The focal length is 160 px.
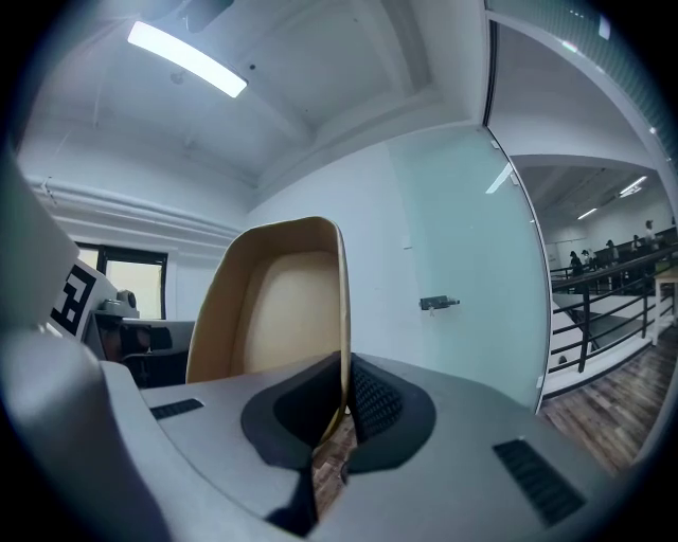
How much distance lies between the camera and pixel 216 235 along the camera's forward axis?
1.819m

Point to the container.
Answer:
(271, 306)

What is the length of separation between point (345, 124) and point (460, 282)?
7.923 feet

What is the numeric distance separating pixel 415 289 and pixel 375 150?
1.425 metres

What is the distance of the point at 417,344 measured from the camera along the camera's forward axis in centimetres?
109.2

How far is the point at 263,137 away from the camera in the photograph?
1.890 metres

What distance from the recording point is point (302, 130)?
186.0cm

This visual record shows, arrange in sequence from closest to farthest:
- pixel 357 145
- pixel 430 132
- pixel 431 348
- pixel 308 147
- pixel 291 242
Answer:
pixel 291 242 → pixel 431 348 → pixel 430 132 → pixel 357 145 → pixel 308 147

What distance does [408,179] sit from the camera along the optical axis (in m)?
1.147

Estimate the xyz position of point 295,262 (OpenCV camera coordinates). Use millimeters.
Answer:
(-52, -10, 174)

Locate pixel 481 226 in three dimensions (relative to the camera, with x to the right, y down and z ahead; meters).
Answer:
(0.965, -0.313, 0.878)

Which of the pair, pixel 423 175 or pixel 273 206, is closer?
pixel 423 175

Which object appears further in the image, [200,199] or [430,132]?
[200,199]

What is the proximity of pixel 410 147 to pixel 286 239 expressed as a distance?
159.5 centimetres

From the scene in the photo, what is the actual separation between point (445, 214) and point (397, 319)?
2.837ft

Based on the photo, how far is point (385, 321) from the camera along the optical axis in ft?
4.048

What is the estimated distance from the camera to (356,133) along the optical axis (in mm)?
1708

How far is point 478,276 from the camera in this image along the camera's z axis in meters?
0.870
